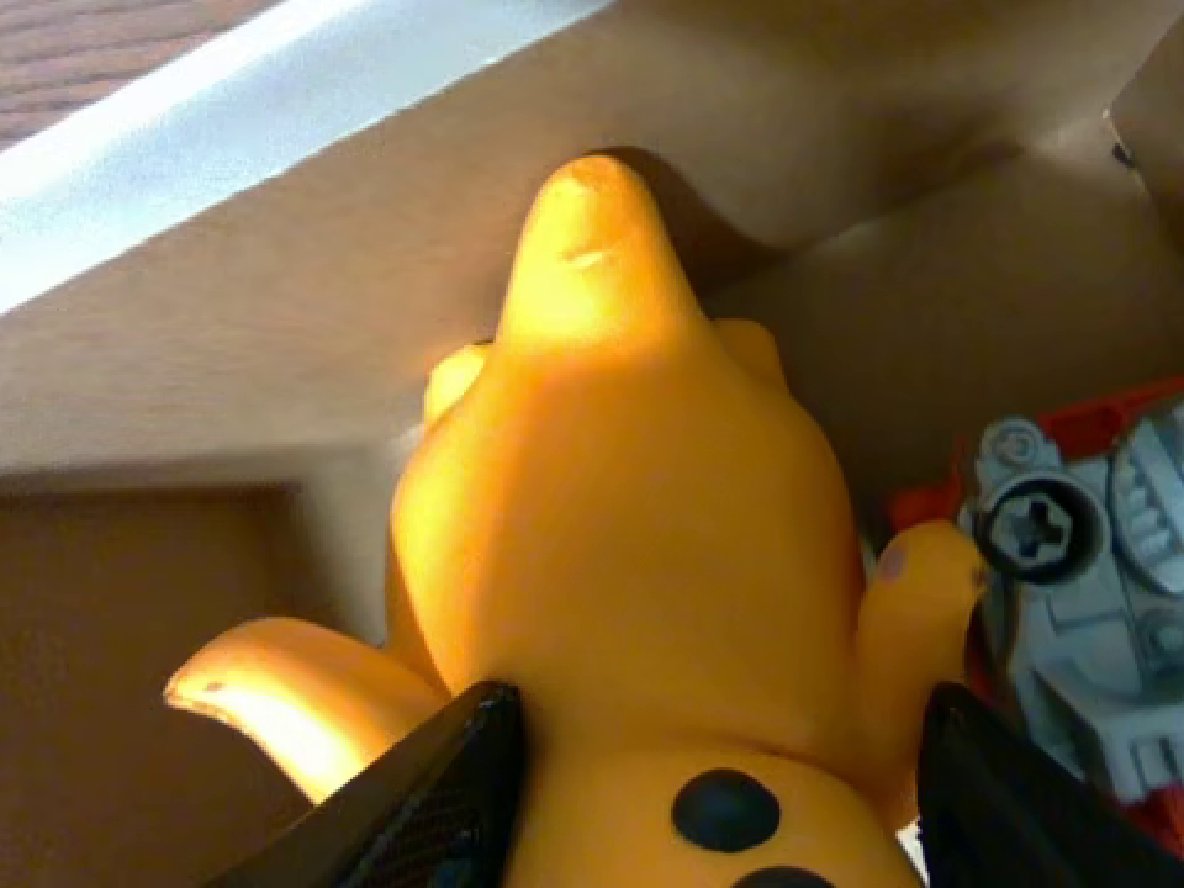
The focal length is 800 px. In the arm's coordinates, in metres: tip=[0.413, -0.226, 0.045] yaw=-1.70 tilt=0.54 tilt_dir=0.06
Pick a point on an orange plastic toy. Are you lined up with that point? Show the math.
Orange plastic toy: pixel (627, 578)
Spot straight below the gripper: (699, 728)
Gap right in the picture ≈ -0.007 m
Gap up in the picture ≈ 0.018 m
Picture right, in the arm's axes = (cos(yaw), sin(yaw)) = (cos(-1.70), sin(-1.70)) = (-0.129, -0.992)
Picture up, in the arm's axes = (-sin(yaw), cos(yaw)) = (0.992, -0.129)
Move = gap right × picture right + gap up × picture up = -0.007 × (-0.129, -0.992) + 0.018 × (0.992, -0.129) = (0.019, 0.005) m
Target = tip + move = (0.413, -0.226) + (0.019, 0.005) = (0.432, -0.221) m
Distance to move = √(0.019² + 0.005²) = 0.01965 m
Lined up (within 0.02 m)? 0.01965 < 0.02, so yes
